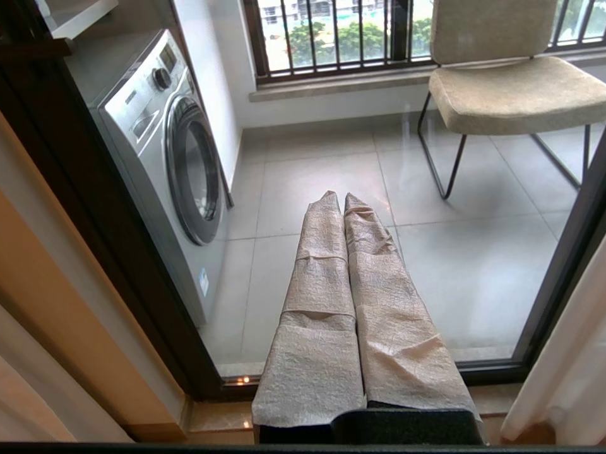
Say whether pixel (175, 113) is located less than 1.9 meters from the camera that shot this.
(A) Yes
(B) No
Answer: (A)
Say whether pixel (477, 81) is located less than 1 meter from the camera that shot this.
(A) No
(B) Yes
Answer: (A)
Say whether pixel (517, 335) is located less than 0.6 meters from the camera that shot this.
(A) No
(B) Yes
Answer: (A)
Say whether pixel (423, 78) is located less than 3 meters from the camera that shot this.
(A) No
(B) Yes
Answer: (B)
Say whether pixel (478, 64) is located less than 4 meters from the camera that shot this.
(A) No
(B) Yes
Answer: (B)
